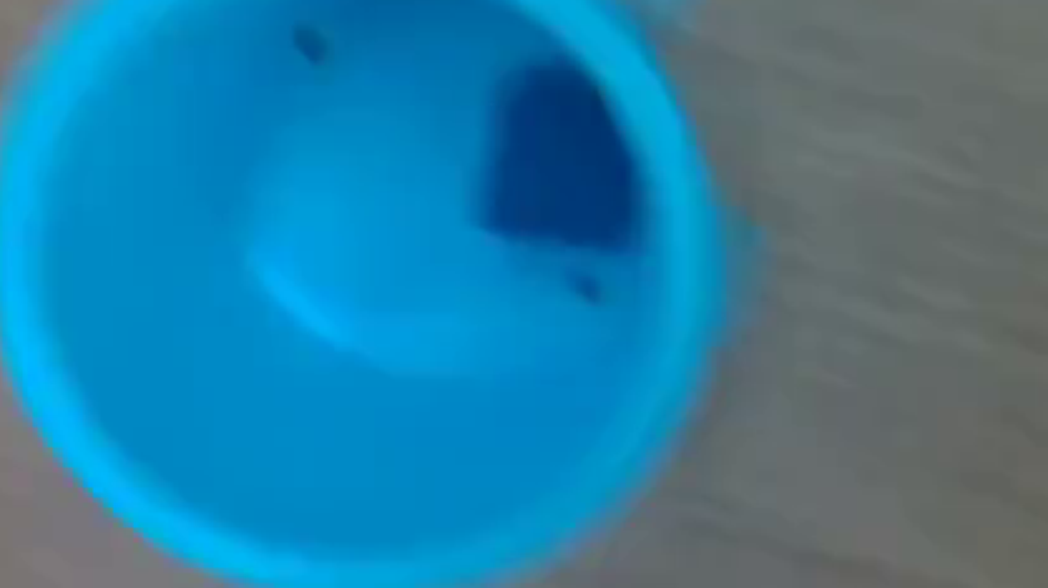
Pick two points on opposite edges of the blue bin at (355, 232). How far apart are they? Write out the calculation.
Physical size ≈ 10.1 cm
Edges: (29, 411), (672, 89)
Size in pixels = √((672 - 29)² + (411 - 89)²) = 719 px
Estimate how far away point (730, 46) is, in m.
0.27
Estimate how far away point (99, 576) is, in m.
0.30
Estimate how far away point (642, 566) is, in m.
0.29
